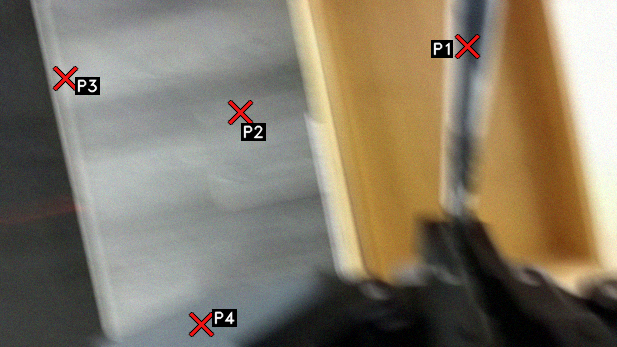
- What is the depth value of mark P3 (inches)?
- around 48.3 in
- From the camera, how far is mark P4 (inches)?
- around 30.5 in
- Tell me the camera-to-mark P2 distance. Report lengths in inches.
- around 45.9 in
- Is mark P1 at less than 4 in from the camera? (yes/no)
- no
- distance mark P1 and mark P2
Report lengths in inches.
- around 41.1 in
